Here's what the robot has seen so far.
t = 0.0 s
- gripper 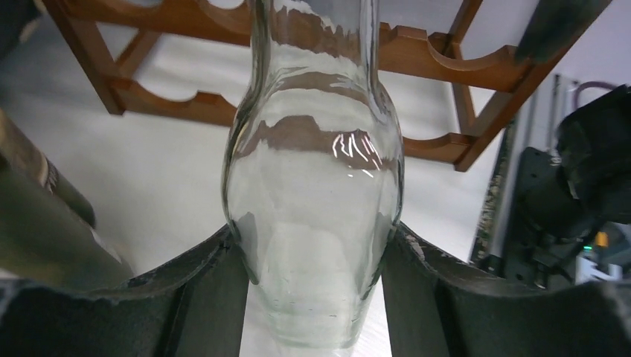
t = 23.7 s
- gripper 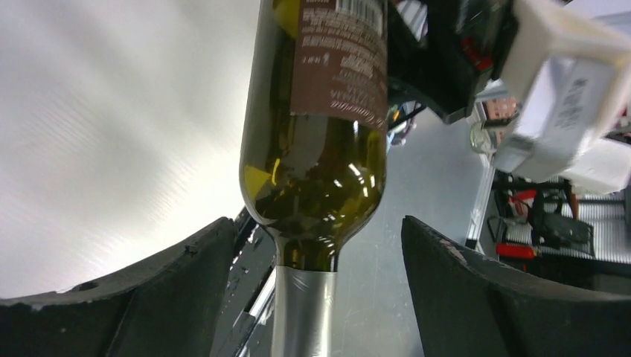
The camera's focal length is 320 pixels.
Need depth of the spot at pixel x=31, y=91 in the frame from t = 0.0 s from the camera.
The depth is 381 millimeters.
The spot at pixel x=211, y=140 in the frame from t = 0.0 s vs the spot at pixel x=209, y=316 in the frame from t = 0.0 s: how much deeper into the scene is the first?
My estimate is 293 millimeters.
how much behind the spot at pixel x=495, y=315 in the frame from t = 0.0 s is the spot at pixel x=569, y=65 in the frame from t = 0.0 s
By about 472 millimeters.
